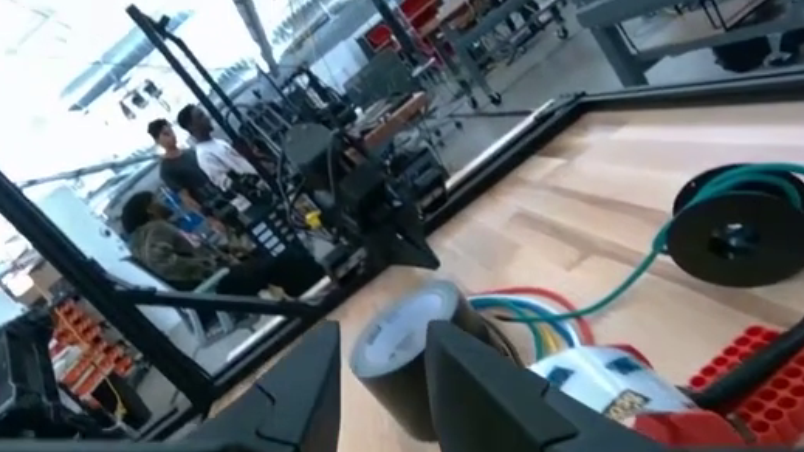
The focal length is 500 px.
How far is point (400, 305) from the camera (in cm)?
43.1
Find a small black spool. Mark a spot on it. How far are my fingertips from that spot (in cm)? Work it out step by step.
Where the fingertips would meet: at (386, 344), depth ≈ 10.9 cm
Small black spool: at (744, 232), depth ≈ 28.4 cm
Ahead = object depth − fingertip depth = 28.4 − 10.9 = 17.5 cm
Right of the fingertips ≈ 22.2 cm
Down from the fingertips ≈ -3.3 cm
Distance = √(ahead² + right² + down²) = √(17.5² + 22.2² + (-3.3)²) = 28.5 cm
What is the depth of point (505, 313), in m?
0.447
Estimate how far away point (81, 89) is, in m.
4.606
